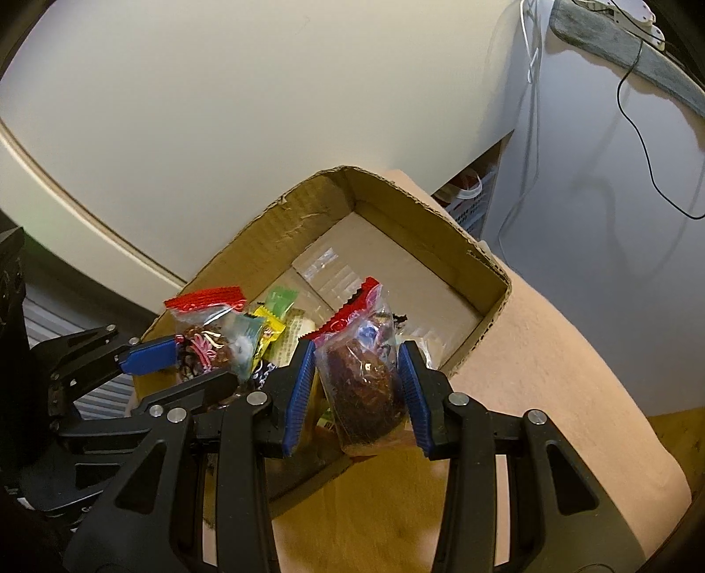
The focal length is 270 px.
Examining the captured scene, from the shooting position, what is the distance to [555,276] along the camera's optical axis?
0.616 meters

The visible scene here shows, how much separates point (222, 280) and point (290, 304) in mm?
73

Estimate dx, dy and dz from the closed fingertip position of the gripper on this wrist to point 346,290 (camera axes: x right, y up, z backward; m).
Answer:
(-0.007, 0.028, -0.086)

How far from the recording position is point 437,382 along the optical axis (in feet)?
0.278

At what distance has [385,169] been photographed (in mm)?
301

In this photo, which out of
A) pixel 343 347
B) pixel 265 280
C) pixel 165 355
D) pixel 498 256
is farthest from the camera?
pixel 498 256

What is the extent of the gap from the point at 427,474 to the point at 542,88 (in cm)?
58.3

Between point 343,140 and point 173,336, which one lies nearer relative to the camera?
point 173,336

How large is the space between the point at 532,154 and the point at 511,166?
81mm

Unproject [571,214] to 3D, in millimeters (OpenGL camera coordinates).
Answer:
(486, 147, -451)

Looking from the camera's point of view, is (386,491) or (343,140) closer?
(386,491)

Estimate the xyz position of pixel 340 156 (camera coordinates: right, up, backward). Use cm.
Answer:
(-1.4, 12.1, -24.6)

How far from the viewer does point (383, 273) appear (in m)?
0.216

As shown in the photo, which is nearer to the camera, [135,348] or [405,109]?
[135,348]

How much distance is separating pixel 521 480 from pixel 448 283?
0.161 meters

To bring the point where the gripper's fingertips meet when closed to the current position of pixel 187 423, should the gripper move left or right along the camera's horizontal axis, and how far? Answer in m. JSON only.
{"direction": "left", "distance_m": 0.050}

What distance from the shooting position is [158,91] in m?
0.104

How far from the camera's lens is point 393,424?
93 millimetres

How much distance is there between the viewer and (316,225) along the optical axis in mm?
233

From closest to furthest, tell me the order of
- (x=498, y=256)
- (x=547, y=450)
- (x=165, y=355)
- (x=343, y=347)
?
(x=547, y=450) → (x=343, y=347) → (x=165, y=355) → (x=498, y=256)

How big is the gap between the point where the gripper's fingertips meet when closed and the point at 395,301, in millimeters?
83

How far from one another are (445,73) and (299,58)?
0.189 m

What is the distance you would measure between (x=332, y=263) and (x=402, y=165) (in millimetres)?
174

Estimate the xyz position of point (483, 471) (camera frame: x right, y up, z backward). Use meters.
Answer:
(0.030, -0.045, -0.046)

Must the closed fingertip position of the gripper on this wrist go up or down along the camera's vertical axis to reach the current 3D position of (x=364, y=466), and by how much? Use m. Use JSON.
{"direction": "down", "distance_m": 0.097}

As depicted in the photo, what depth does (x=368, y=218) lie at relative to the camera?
9.36 inches

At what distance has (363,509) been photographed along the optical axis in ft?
0.473
